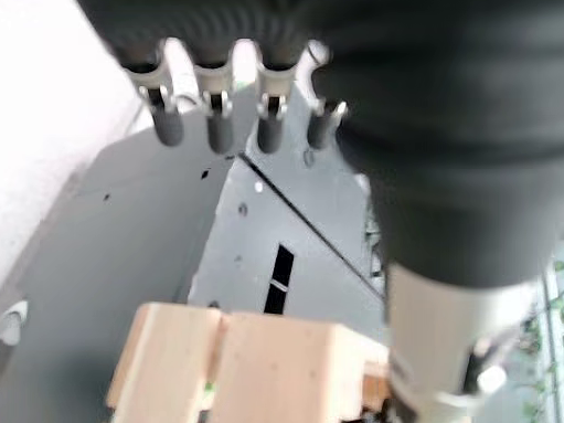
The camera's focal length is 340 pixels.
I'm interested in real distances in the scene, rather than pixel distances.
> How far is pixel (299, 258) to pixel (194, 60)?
approximately 0.277 m
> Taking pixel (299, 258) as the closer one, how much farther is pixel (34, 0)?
approximately 0.202 m
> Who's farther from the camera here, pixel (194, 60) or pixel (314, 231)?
pixel (314, 231)
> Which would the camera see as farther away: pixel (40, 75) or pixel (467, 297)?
pixel (40, 75)
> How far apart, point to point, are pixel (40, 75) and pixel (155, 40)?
approximately 0.629 m
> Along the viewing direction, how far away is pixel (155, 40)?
approximately 0.083 m
